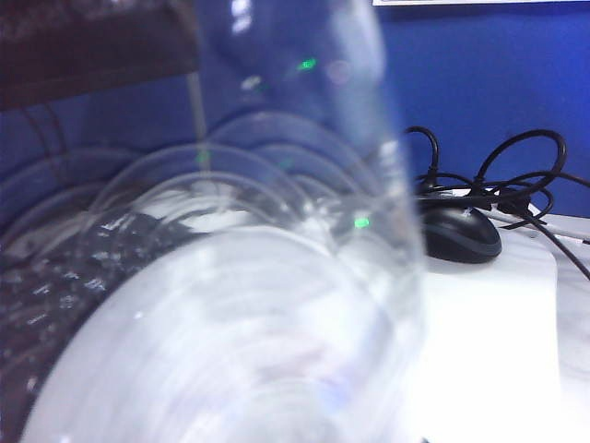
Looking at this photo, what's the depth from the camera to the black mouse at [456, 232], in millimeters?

311 millimeters

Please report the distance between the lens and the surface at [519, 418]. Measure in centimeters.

20.5 centimeters

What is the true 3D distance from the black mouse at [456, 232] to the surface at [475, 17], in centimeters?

27.8 centimeters

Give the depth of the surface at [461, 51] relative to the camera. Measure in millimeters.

473 millimeters

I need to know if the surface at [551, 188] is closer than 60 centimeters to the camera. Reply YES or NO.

YES

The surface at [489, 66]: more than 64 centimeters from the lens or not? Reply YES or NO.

NO

